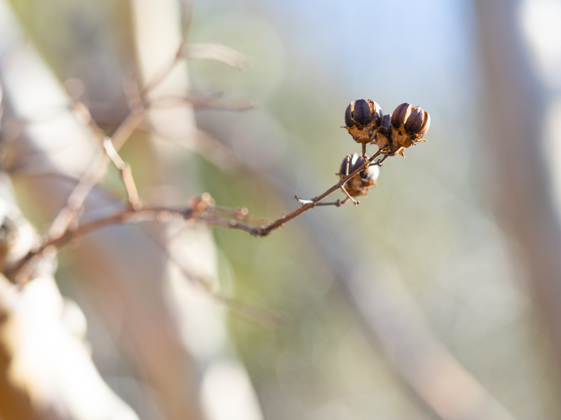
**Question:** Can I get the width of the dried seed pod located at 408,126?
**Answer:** From the image, the width of the dried seed pod located at 408,126 is estimated at 0.3 in.

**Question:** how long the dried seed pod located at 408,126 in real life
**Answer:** Based on the photo, the length of the dried seed pod located at 408,126 is estimated at 0.5 in.

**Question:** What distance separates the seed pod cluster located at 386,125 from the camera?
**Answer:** The depth of the seed pod cluster located at 386,125 is 5.9 in.

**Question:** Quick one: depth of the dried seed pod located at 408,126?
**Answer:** The dried seed pod located at 408,126 appears at a camera distance of 5.8 in.

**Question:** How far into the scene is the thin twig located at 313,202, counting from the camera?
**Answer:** From where the picture was taken, the thin twig located at 313,202 is about 6.1 in away.

